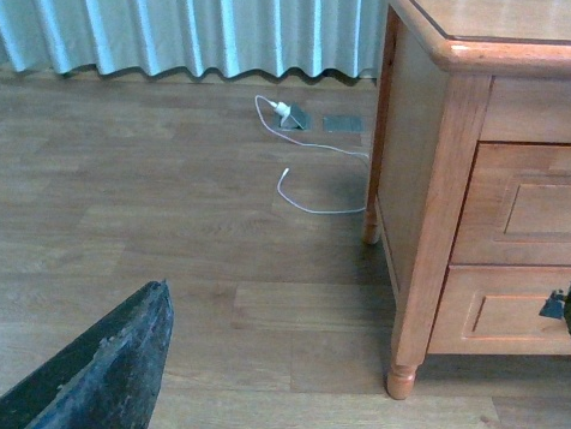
Let me know the depth of the spot at pixel (19,66). Report lengths in meters. Digits only.

1.72

So how far away from us is the wood floor at (110,210) in this picture? Report lengths in meters. Digits only.

1.07

Guess how far the charger at (281,111) is from the lens. Report lengths in meters. Digits only.

1.44

What depth would a depth sensor at the camera report for the spot at pixel (494,424)? Report lengths in meters. Digits only.

0.64

When you look at this picture and think about how far things are from the camera, which would you say is nearer, the spot at pixel (343,147) or the spot at pixel (250,383)?

spot at pixel (250,383)

How far back from the lens is the spot at pixel (236,13)? Report lengths in meters. Digits only.

1.60

depth from camera for the spot at pixel (346,121)
Report lengths in meters. Digits only.

1.45

depth of the spot at pixel (217,138)
Report lengths in meters. Digits only.

1.35

